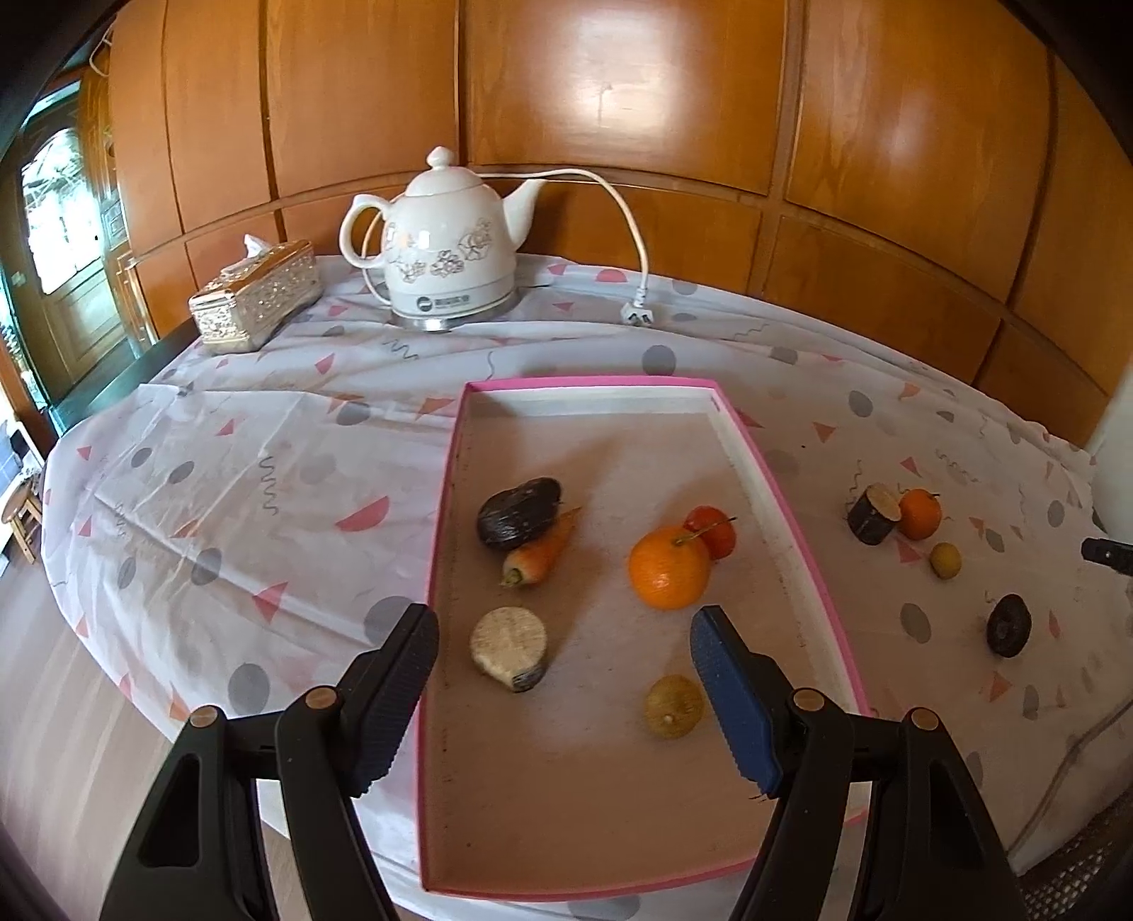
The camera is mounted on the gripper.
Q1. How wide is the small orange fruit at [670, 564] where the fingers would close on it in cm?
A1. 4.0 cm or so.

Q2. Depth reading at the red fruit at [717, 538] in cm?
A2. That's 21.6 cm.

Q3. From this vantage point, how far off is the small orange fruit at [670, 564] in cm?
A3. 19.3 cm.

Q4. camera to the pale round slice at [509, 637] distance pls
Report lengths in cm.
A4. Estimated at 17.4 cm.

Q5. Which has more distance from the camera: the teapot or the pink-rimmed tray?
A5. The teapot lies farther out.

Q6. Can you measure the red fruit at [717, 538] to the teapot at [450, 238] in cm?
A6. Straight line: 36.3 cm.

